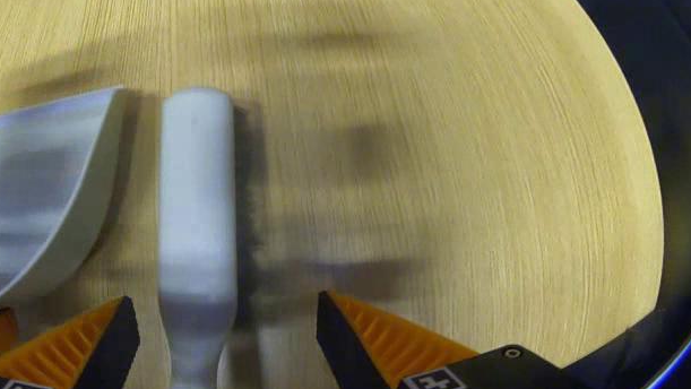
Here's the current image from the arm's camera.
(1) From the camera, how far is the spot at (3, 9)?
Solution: 220 mm
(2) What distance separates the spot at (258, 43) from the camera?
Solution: 247 mm
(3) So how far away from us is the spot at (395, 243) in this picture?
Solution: 232 mm
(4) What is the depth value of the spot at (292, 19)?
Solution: 255 mm
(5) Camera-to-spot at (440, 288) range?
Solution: 231 mm
